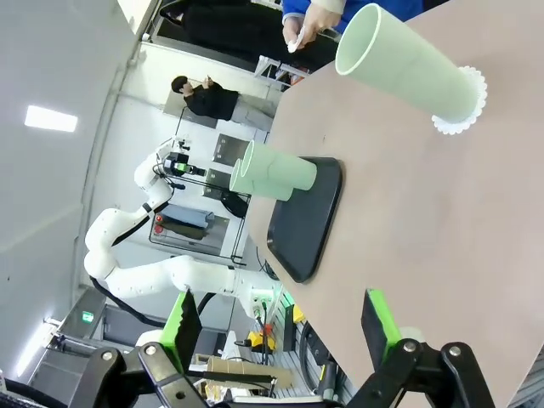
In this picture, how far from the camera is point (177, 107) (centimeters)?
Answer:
399.6 centimeters
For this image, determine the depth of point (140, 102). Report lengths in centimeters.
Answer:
383.4 centimeters
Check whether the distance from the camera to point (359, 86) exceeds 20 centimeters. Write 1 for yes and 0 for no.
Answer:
1
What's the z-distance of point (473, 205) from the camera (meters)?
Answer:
0.280 meters
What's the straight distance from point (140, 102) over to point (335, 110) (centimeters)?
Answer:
397.2 centimeters
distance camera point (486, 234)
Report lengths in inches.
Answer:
10.1 inches
